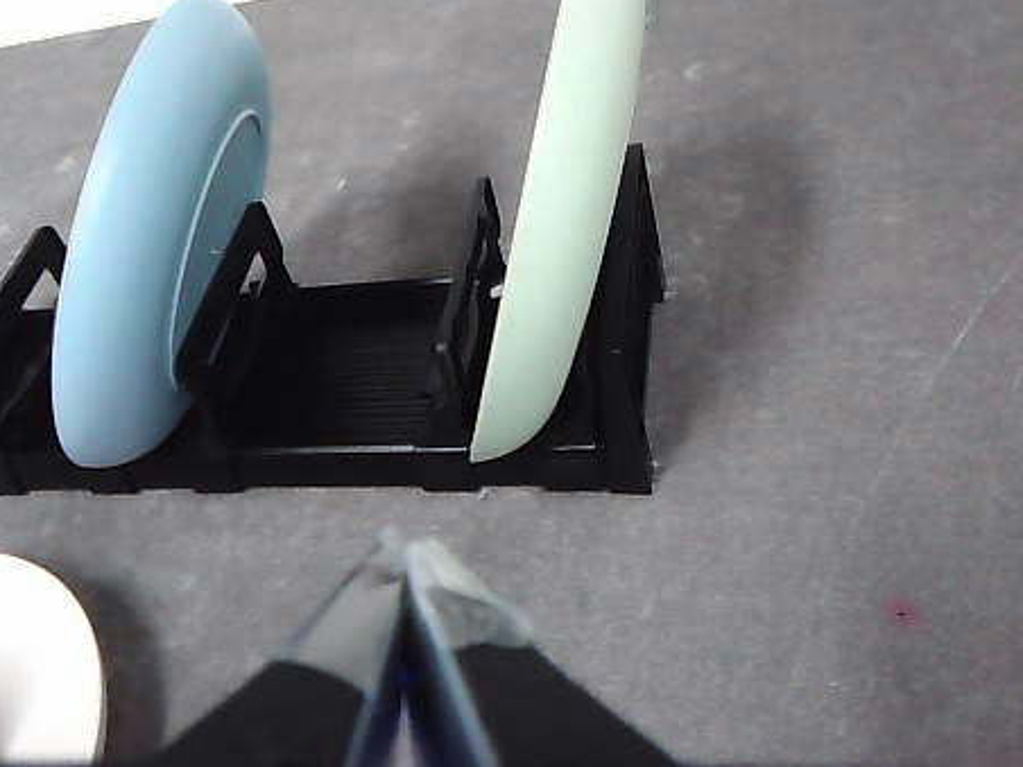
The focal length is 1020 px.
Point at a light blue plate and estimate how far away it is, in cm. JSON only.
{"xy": [179, 157], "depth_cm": 34.4}
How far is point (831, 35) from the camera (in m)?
0.55
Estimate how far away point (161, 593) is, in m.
0.43
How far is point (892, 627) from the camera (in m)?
0.33
